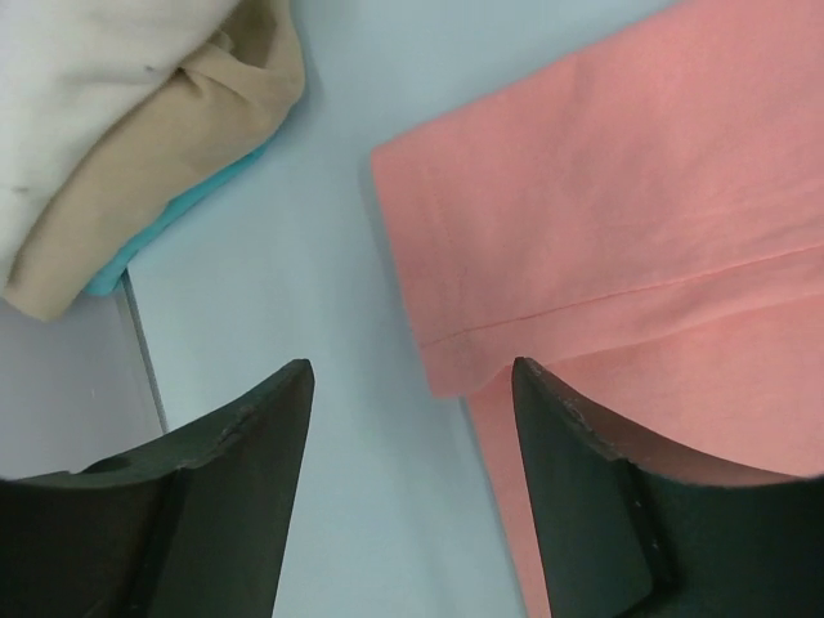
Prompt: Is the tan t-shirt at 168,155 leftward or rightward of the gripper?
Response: left

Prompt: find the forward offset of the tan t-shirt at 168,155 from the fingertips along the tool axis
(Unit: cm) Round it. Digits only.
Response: 9

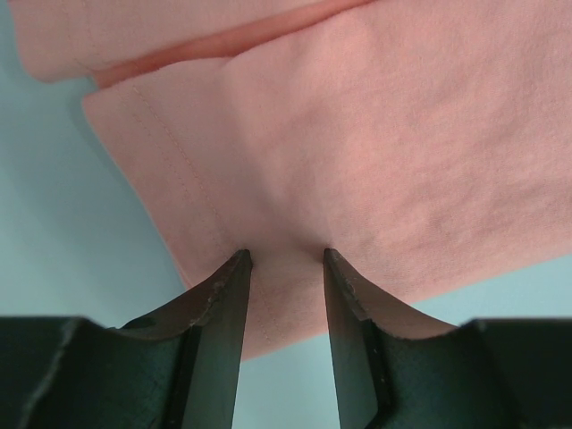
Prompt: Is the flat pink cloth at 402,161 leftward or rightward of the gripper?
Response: right

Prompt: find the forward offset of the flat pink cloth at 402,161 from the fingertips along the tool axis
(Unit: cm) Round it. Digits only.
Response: 2

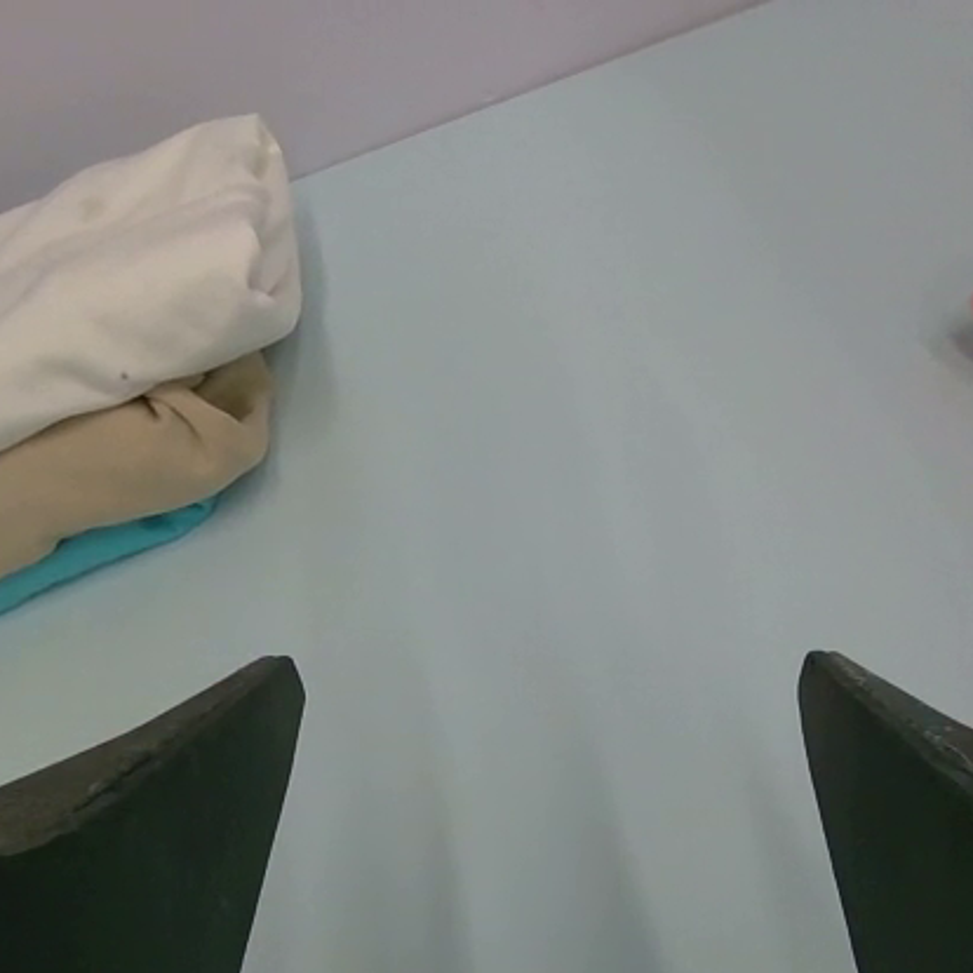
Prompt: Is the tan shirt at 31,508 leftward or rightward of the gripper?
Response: left

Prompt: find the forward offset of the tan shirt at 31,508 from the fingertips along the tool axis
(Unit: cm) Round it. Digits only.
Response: 15

